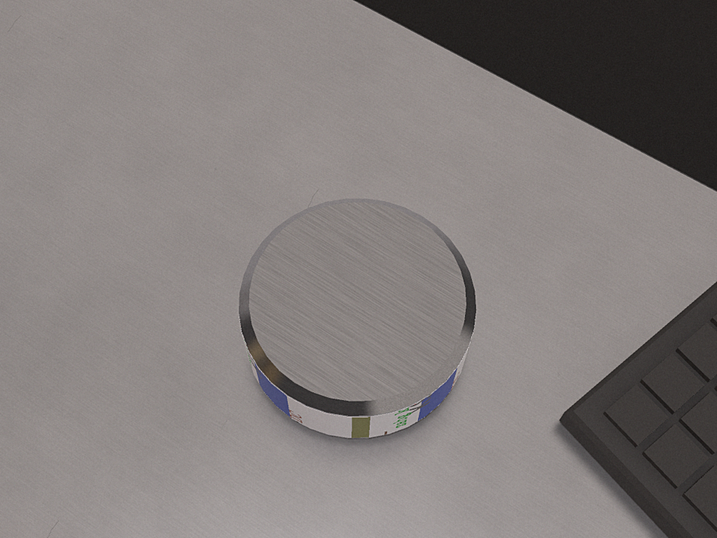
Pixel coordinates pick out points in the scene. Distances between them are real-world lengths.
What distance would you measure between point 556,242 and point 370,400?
0.12 meters

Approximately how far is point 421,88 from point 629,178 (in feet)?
0.32

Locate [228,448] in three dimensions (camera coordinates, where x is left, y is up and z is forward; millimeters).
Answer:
(48, -66, 366)

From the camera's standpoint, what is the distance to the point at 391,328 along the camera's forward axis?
0.35 metres

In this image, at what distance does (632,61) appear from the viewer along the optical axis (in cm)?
81.0

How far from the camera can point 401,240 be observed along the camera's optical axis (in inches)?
14.33

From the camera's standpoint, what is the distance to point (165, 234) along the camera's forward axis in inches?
15.89

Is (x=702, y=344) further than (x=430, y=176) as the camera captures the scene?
No

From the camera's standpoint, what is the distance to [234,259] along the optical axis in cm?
39.9

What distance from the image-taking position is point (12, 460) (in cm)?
36.3

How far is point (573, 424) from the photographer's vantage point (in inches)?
14.18

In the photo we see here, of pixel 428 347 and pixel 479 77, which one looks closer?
pixel 428 347

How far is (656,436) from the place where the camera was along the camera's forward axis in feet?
1.17

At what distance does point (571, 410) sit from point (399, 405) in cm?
6.6

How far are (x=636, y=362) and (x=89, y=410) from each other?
203 millimetres

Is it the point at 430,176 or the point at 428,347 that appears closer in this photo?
the point at 428,347

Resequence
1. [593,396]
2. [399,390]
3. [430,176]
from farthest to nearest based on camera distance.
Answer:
[430,176], [593,396], [399,390]

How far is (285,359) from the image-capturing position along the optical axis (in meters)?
0.34

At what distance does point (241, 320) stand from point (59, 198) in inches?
4.32

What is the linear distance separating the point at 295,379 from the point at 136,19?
7.95 inches

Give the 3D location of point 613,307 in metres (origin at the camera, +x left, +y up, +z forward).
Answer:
(-0.100, -0.015, 0.392)

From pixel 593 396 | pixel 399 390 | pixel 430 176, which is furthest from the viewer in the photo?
pixel 430 176

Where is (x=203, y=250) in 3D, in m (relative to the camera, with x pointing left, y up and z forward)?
(0.062, 0.007, 0.401)
